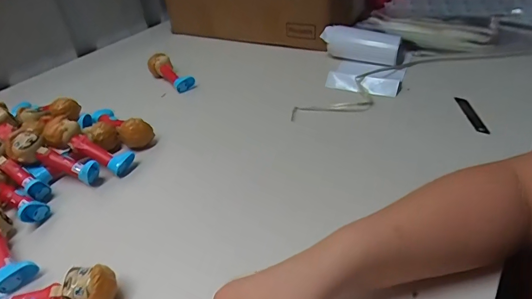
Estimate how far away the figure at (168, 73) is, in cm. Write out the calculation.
Edges: (150, 57), (189, 90)
True size ~ 9.8 cm
Size in pixels = sqrt((189 - 150)**2 + (90 - 57)**2) = 51 px
Focal length ~ 370 px
Distance from the camera = focal length * true size / size in pixels = 370 * 9.8 / 51 = 71.1 cm
